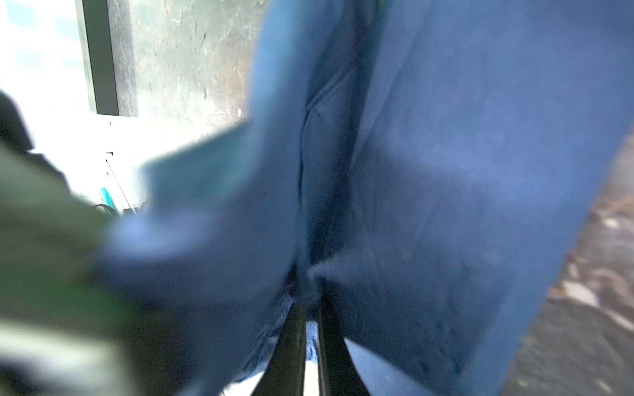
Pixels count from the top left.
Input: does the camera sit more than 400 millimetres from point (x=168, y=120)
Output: nope
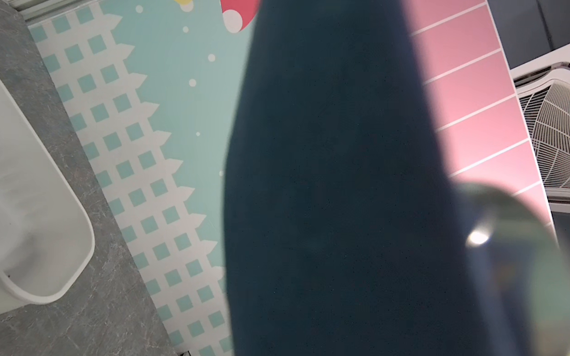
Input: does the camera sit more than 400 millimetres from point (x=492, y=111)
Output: yep
